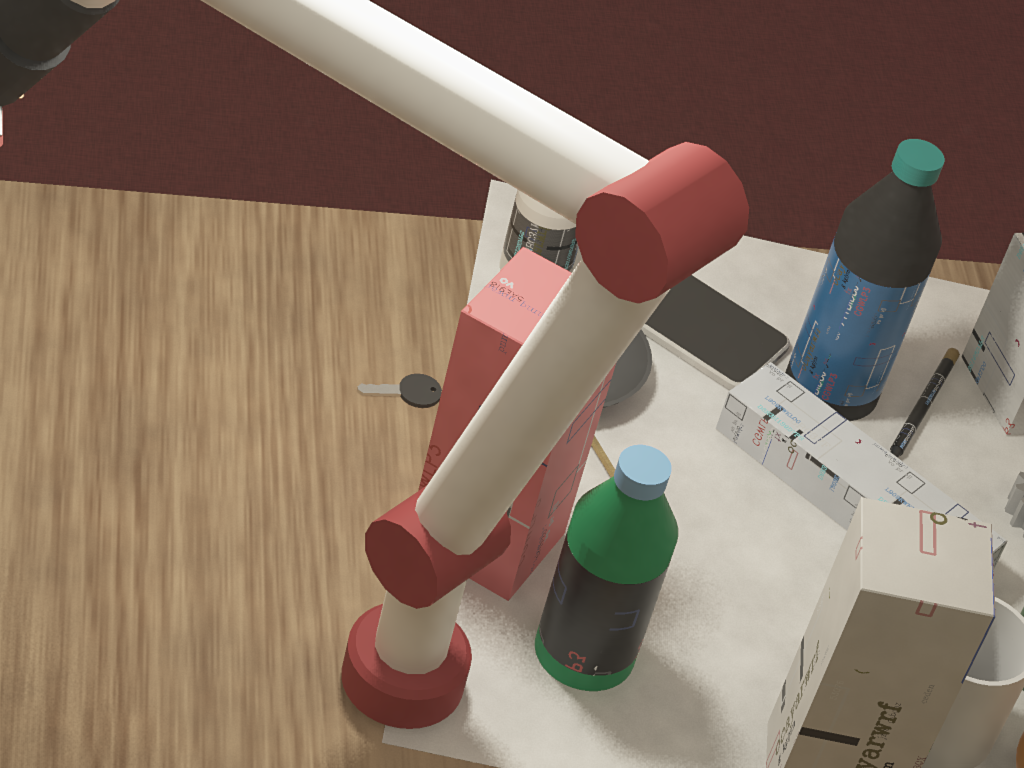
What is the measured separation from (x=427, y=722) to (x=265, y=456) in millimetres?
225

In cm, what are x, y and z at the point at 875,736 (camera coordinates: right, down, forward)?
(20.1, 19.5, 146.1)

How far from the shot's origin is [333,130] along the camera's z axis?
10.371 ft

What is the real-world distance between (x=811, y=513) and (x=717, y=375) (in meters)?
0.123

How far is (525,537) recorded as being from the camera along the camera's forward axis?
1555mm

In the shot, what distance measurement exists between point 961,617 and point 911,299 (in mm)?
352

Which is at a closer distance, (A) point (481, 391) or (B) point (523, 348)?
(B) point (523, 348)

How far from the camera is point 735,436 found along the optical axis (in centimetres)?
172.3

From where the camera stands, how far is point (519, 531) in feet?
5.100

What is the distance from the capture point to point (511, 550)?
1568 mm

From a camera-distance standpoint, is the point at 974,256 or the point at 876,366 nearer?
the point at 876,366

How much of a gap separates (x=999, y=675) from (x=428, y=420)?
39.2 centimetres

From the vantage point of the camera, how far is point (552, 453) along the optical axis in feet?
4.944

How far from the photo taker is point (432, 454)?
1.556 m

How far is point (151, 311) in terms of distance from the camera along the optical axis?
1.713 m

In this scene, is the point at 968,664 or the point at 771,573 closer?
the point at 968,664

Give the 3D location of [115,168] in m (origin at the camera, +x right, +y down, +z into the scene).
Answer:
(-0.456, -0.248, 3.042)
